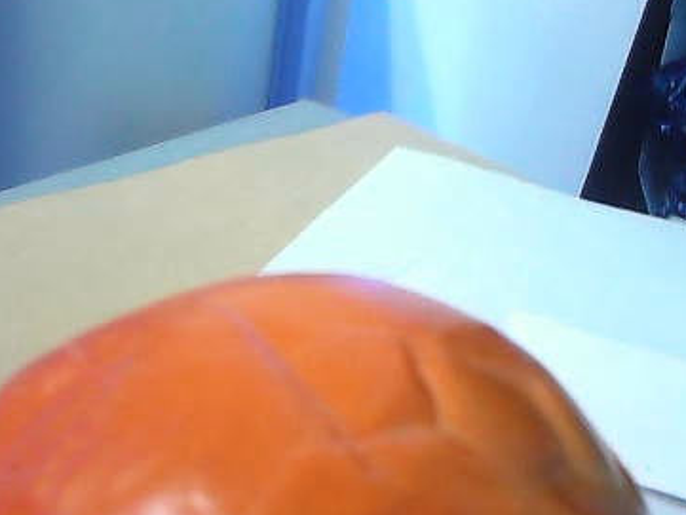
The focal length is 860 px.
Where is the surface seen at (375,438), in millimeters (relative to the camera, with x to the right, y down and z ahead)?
(3, 14, 70)

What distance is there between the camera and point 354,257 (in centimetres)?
24.3

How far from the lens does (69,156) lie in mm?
560

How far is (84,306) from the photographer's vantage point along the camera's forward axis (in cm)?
20.6

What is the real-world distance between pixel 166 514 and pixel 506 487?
2.7cm

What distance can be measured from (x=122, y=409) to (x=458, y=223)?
210mm

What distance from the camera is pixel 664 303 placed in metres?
0.248

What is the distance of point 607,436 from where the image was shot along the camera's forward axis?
0.190 metres

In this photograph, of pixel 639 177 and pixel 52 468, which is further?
pixel 639 177

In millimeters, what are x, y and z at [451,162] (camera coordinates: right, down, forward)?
(41, -36, 322)

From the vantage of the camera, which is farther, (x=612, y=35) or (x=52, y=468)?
(x=612, y=35)

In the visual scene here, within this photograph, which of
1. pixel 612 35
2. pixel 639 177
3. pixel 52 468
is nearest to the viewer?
pixel 52 468

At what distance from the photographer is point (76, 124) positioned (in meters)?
0.553

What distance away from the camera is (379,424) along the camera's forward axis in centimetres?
7.1

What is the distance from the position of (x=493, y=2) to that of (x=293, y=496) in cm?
63.5

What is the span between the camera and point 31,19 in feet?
1.607

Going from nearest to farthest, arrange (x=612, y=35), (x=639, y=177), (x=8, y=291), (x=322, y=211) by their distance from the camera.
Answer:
(x=8, y=291) → (x=322, y=211) → (x=639, y=177) → (x=612, y=35)

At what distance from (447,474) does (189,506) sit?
2.0 centimetres

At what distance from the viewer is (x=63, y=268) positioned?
8.61 inches

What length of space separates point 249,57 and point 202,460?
627 mm

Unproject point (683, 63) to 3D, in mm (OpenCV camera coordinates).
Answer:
(185, -105, 457)

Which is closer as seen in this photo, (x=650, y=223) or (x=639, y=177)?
(x=650, y=223)
